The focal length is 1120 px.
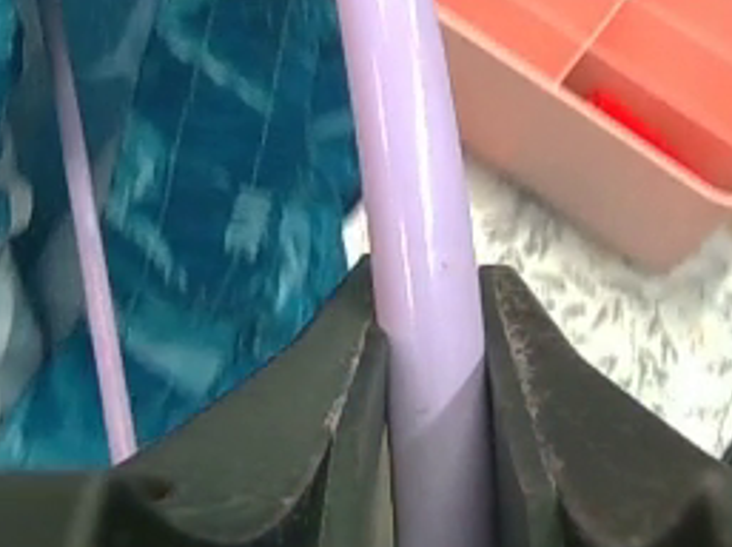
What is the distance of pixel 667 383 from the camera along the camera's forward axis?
0.571 meters

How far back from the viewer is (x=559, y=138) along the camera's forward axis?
0.559 metres

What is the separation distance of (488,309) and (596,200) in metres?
0.471

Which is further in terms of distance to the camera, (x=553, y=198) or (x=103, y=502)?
(x=553, y=198)

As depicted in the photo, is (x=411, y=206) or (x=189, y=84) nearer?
(x=411, y=206)

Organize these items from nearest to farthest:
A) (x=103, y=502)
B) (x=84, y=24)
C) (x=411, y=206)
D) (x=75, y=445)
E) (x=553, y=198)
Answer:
1. (x=103, y=502)
2. (x=411, y=206)
3. (x=84, y=24)
4. (x=75, y=445)
5. (x=553, y=198)

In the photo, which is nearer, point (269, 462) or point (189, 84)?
point (269, 462)

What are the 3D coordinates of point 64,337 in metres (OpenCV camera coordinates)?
(-0.070, 0.014, 0.268)

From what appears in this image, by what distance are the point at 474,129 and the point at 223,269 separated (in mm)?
356

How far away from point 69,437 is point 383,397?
0.178 metres

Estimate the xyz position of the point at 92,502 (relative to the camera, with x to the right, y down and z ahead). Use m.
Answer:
(-0.008, 0.007, 0.036)

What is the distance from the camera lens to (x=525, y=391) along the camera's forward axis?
9.7cm

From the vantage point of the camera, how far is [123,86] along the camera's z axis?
0.224 meters

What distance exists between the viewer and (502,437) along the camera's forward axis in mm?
97

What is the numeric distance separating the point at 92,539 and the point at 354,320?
8.3cm

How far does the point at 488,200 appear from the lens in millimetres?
603

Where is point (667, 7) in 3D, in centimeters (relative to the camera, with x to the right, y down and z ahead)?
(18.1, -15.9, 64.4)

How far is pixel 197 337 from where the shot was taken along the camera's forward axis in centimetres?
26.4

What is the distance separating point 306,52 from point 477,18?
1.294ft

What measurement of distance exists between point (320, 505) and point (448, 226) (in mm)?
46

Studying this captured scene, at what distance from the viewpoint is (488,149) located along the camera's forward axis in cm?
59.9

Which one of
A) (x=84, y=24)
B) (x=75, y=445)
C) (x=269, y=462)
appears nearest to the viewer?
(x=269, y=462)

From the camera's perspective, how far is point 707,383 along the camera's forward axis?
0.578 m
